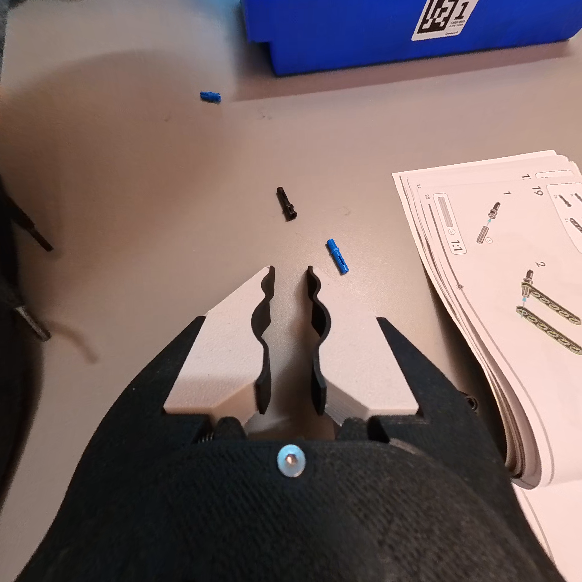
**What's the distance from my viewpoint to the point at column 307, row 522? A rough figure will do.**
approx. 4 cm

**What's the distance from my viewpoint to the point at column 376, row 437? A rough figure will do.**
approx. 6 cm

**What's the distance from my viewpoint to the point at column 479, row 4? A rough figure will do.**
approx. 17 cm

